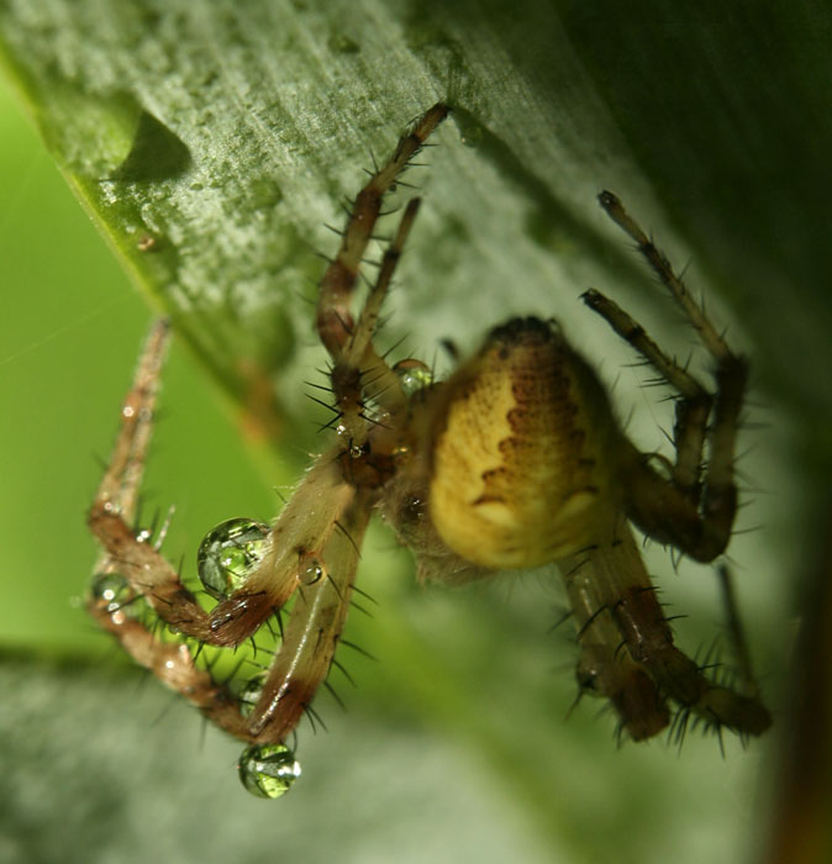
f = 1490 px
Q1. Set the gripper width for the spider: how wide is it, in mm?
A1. ~15 millimetres.

